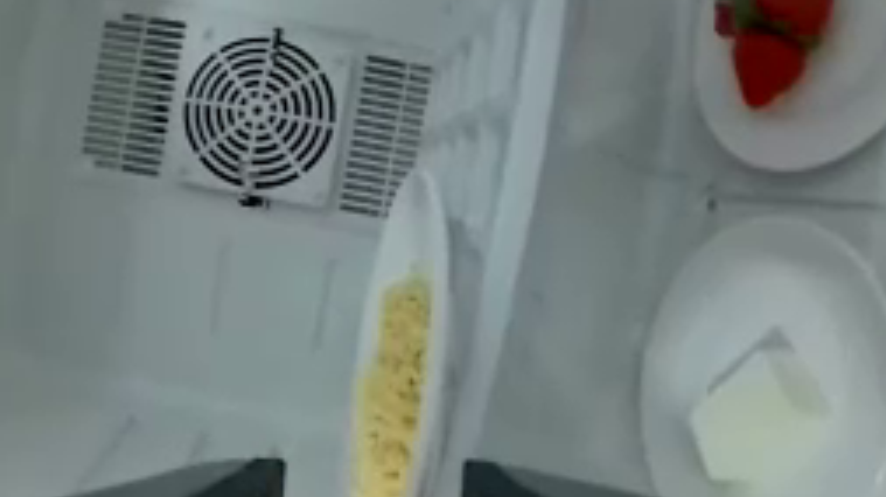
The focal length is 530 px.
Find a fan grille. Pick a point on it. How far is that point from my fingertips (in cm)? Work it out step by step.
Where the fingertips would meet: at (337, 454), depth ≈ 10.7 cm
Fan grille: at (257, 103), depth ≈ 26.6 cm
Forward = object depth - fingertip depth = 26.6 - 10.7 = 15.9 cm
Right of the fingertips ≈ -5.1 cm
Down from the fingertips ≈ -10.6 cm
Total distance = √(forward² + right² + down²) = √(15.9² + (-5.1)² + (-10.6)²) = 19.8 cm
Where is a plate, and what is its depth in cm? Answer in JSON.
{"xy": [849, 106], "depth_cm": 17.0}
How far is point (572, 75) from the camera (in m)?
0.293
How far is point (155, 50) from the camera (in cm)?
27.6
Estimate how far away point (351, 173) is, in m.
0.285
